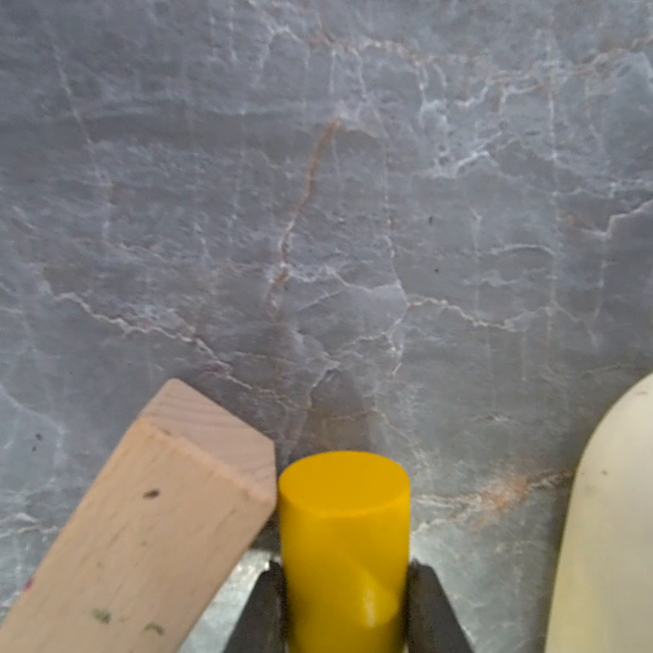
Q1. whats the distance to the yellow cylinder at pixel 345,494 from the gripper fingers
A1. About 2.9cm.

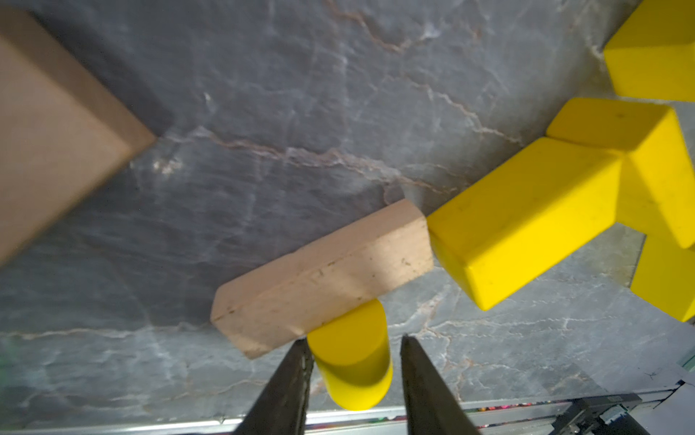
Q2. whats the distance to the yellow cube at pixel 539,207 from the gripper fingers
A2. About 8.2cm.

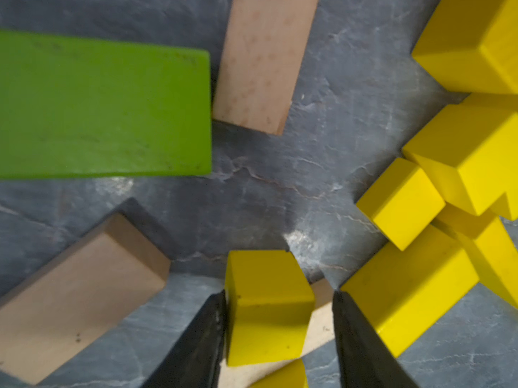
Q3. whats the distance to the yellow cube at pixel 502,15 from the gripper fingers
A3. About 12.2cm.

